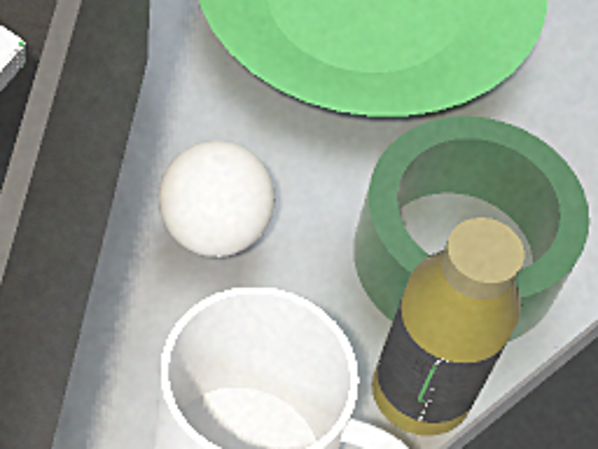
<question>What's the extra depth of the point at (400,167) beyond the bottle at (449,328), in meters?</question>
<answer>0.100</answer>
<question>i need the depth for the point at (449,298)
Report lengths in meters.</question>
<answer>0.580</answer>
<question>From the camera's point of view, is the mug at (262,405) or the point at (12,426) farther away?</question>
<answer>mug at (262,405)</answer>
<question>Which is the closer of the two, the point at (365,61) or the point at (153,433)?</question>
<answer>point at (153,433)</answer>
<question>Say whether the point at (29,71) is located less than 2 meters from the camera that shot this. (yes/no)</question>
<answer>Yes.</answer>
